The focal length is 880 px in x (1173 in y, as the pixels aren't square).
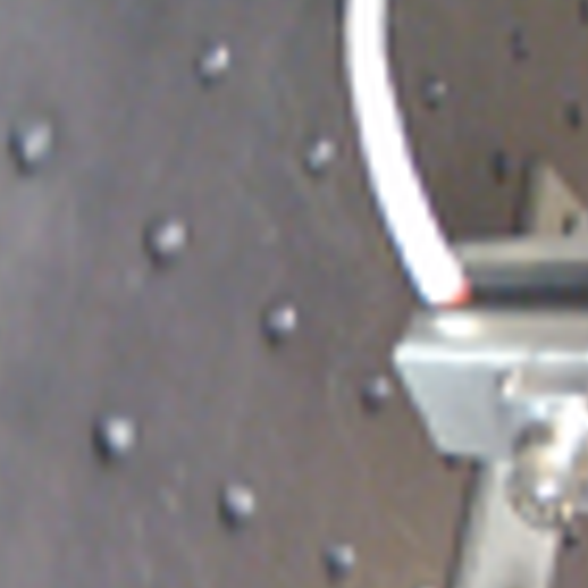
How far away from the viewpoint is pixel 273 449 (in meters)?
0.148

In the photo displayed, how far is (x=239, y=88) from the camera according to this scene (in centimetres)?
14.6

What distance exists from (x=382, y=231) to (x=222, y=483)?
0.050 meters

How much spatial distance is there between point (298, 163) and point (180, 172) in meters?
0.024

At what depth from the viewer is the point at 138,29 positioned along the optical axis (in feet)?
0.441

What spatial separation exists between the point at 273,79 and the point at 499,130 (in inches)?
2.53

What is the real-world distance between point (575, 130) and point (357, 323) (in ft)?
0.283

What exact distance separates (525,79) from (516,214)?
0.97 inches

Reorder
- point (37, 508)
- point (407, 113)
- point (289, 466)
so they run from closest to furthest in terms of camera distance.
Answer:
point (37, 508), point (289, 466), point (407, 113)

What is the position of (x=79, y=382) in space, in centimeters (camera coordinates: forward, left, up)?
(12.6, 3.1, -1.0)

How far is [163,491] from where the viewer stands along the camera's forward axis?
0.134 meters

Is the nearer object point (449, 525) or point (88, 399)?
point (88, 399)

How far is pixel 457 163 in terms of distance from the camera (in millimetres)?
182

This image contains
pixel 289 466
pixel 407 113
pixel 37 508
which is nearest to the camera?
pixel 37 508

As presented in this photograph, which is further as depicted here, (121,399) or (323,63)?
(323,63)

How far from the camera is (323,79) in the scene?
0.159 metres

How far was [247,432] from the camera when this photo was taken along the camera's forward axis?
5.68 inches

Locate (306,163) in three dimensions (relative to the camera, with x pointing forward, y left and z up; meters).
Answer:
(0.160, -0.002, 0.018)

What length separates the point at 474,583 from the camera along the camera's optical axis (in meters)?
0.176

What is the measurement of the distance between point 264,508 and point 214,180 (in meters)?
0.042

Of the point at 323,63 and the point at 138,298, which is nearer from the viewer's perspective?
the point at 138,298

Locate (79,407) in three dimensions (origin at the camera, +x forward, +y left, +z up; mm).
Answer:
(125, 31, -12)

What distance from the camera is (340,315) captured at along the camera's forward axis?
6.25 inches
